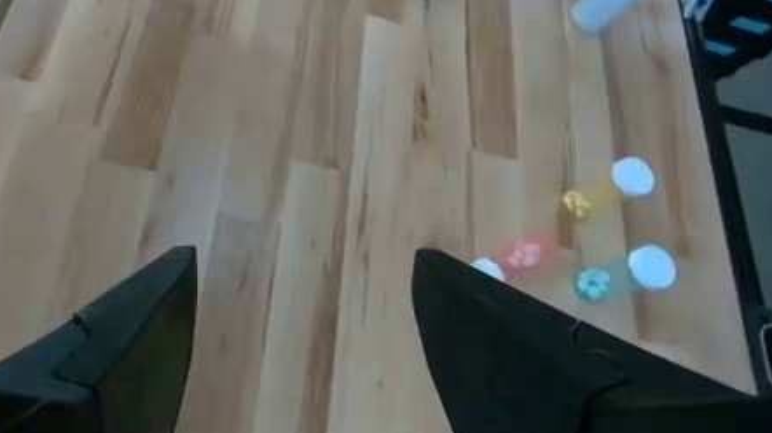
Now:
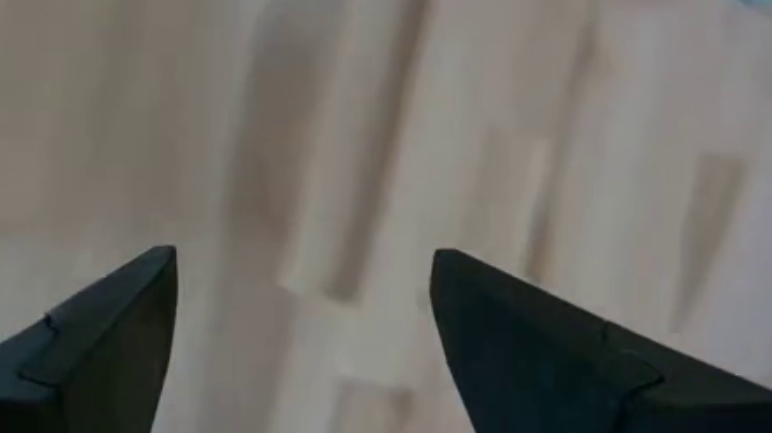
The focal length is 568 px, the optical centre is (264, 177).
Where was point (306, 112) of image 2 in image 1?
out of view
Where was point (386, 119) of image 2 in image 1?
out of view
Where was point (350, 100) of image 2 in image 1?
[275, 431]
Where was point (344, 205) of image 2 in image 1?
out of view
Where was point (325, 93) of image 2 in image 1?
[252, 427]
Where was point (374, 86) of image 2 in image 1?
[296, 415]
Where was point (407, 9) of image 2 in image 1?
[317, 341]
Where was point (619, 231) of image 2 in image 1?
out of view
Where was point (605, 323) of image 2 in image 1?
on the gripper
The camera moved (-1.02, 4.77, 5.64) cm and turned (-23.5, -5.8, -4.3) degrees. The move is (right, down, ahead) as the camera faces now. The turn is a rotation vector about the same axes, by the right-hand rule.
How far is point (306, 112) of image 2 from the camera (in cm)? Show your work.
Same point in image 1: out of view, so can't triangulate
Depth ≈ 30.0 cm
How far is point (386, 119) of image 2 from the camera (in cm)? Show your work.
Same point in image 1: out of view, so can't triangulate
Depth ≈ 30.5 cm
